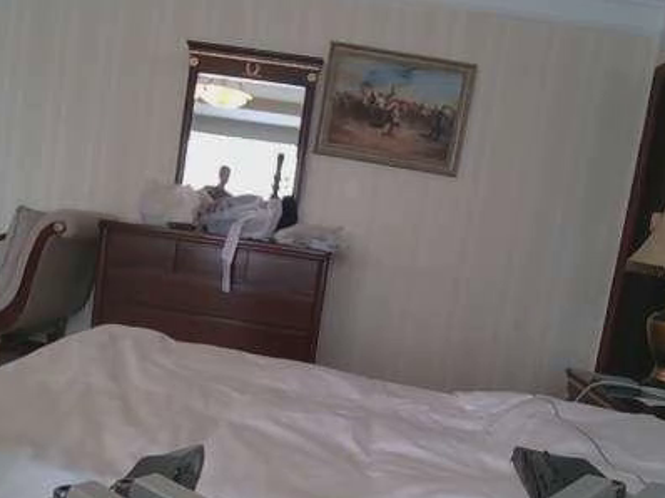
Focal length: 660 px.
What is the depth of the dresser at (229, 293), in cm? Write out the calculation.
True size: about 114.5 cm
Edge pixels: (98, 273), (321, 307)
Size in the image = sqrt((321 - 98)^2 + (307 - 273)^2) = 226 px
Depth = focal length * true size / size in the image = 660 * 114.5 / 226 = 334.4 cm
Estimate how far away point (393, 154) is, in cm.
366.3
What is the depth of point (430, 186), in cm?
368.7
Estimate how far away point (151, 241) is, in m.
3.283
